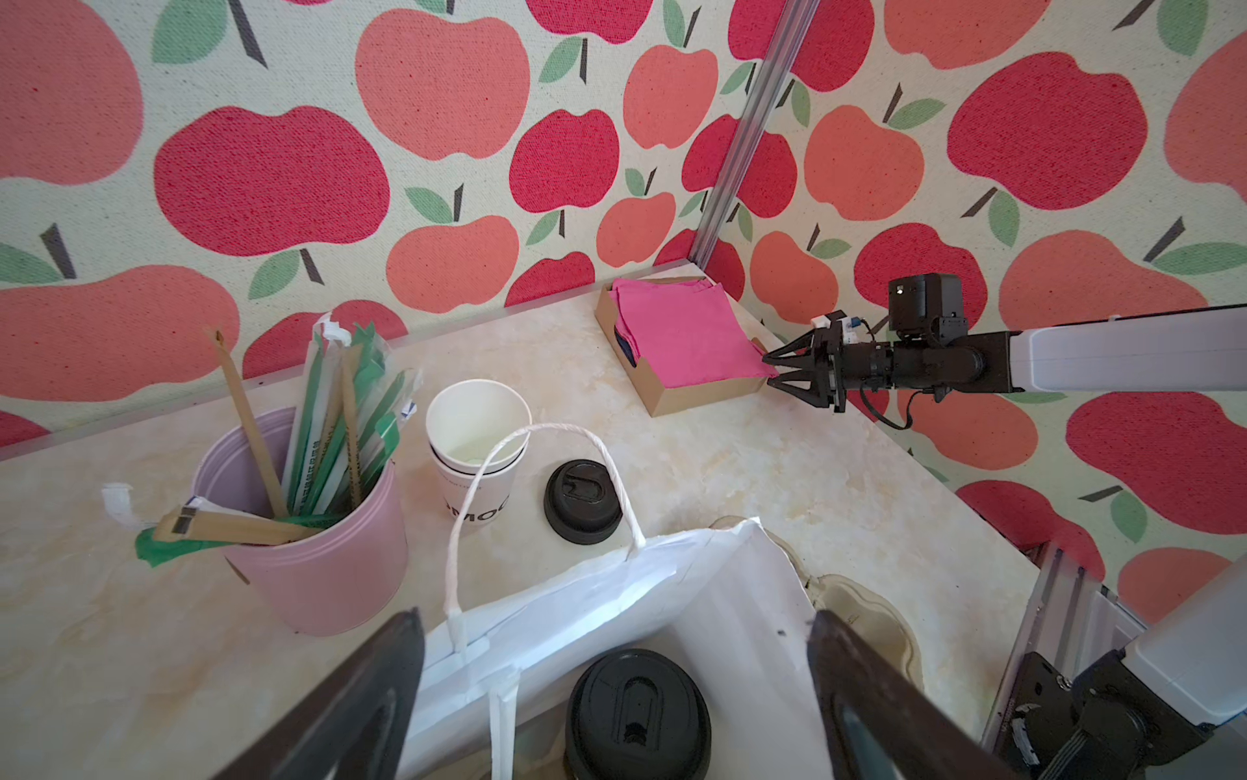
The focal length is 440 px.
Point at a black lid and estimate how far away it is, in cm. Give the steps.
Pixel: (638, 719)
Edges: (568, 714), (707, 714)
Span in pixels = 707 - 568 = 139 px
Real span ≈ 8.5 cm
Distance = focal length · real span / span in pixels = 440 · 8.5 / 139 = 26.9 cm
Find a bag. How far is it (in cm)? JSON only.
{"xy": [699, 597], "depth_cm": 27.3}
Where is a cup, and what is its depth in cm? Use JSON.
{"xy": [478, 410], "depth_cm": 41.2}
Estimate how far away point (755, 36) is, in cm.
68.0
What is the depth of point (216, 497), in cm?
28.3
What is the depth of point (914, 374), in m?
0.504
